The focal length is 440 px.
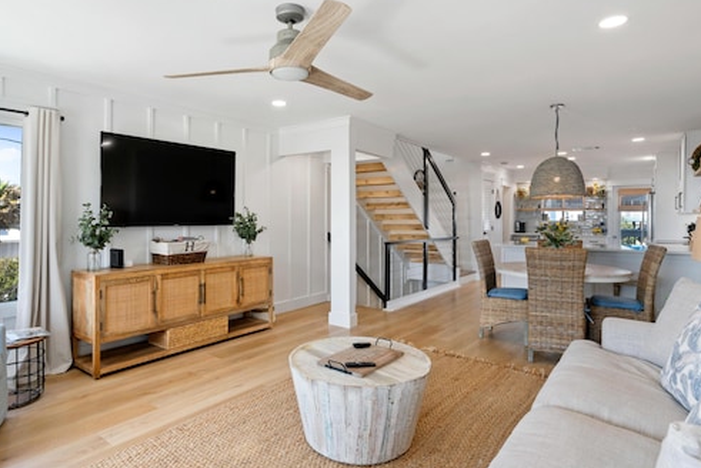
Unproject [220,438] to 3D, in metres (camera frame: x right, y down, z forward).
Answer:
(-0.73, 1.15, 2.49)

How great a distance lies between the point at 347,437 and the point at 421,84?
9.41 ft

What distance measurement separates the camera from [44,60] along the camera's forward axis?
10.2 ft

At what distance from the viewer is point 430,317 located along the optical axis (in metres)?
5.59

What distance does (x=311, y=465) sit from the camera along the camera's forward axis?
2251mm

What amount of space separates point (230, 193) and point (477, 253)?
9.11 feet

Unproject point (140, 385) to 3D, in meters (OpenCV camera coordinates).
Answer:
(-1.58, 1.14, 3.27)

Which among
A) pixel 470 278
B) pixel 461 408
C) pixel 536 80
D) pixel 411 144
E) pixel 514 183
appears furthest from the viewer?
pixel 514 183

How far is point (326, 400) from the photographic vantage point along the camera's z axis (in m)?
2.18

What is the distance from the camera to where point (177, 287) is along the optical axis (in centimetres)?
394

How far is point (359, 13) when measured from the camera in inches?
94.9

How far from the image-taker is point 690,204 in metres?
6.18

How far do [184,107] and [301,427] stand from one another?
11.2 feet

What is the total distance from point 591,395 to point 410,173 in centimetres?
524

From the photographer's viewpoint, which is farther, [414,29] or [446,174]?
[446,174]

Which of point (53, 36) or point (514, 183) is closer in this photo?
point (53, 36)

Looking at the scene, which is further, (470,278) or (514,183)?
(514,183)

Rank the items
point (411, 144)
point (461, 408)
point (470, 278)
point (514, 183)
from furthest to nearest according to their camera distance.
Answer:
1. point (514, 183)
2. point (470, 278)
3. point (411, 144)
4. point (461, 408)

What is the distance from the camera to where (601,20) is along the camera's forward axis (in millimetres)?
2583

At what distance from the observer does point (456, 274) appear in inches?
317

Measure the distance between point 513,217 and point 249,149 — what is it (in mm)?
8839

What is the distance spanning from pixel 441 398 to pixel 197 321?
234cm

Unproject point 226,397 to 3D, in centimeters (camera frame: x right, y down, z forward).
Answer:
(-87, 113, 307)
